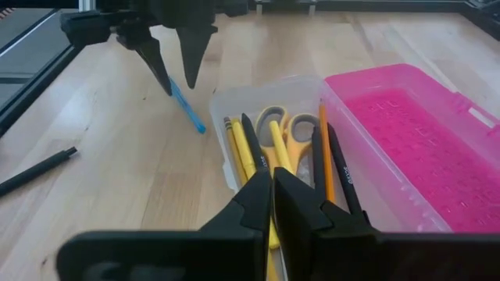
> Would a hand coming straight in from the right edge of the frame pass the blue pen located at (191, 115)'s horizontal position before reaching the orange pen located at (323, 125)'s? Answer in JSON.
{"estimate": "no"}
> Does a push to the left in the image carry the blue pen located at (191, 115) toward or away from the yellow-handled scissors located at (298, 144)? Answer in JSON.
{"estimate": "away from"}
